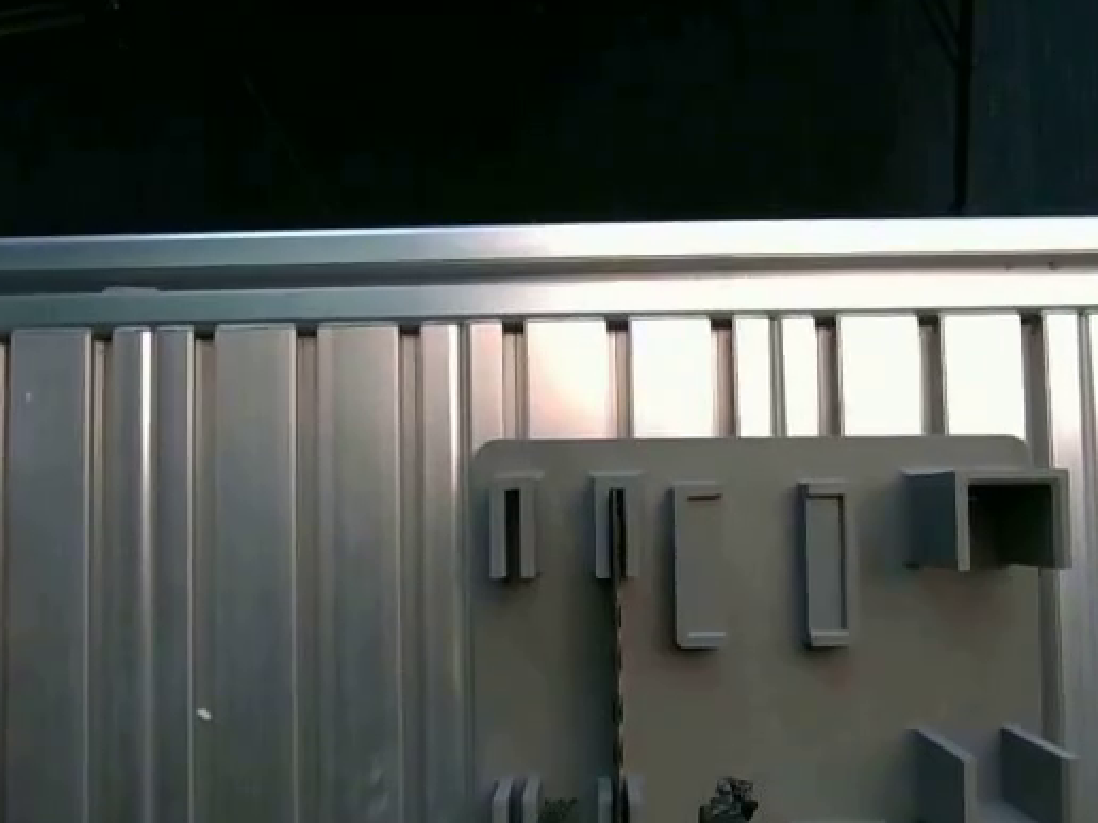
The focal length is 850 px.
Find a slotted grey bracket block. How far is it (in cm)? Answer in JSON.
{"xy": [1001, 809], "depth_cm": 29.4}
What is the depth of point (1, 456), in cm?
32.0
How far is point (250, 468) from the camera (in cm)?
32.0
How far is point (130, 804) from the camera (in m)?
0.314
